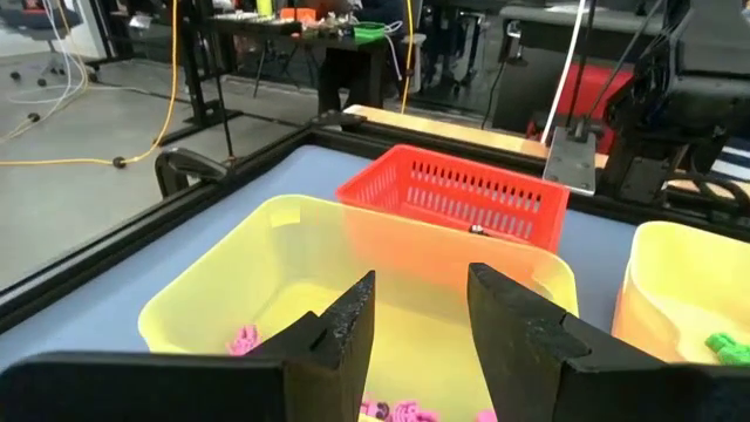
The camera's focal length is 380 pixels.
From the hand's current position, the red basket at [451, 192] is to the right.
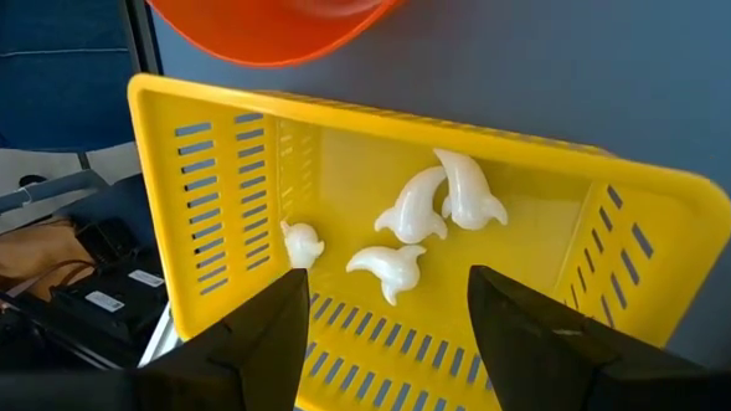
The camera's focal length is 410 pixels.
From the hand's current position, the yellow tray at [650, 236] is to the right.
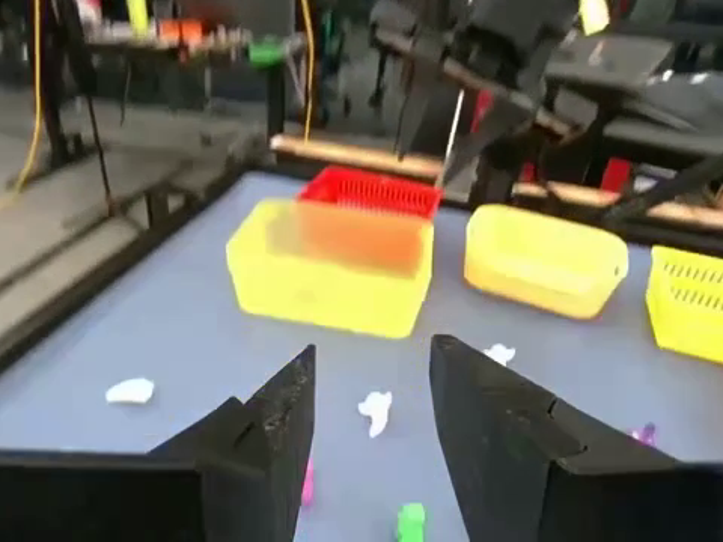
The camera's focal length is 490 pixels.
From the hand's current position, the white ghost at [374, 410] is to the right.
